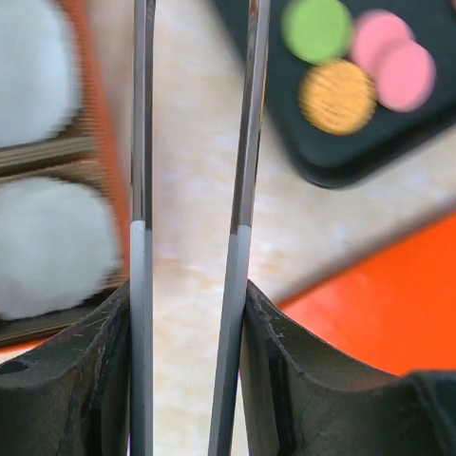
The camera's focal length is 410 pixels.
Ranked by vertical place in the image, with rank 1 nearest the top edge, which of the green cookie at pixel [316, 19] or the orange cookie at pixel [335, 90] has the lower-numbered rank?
the green cookie
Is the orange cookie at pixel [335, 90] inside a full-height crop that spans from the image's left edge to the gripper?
no
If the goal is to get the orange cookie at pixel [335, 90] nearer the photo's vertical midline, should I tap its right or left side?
right
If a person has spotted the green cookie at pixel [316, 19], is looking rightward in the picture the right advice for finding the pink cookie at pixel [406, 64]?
yes
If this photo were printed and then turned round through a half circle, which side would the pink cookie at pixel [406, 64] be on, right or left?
left
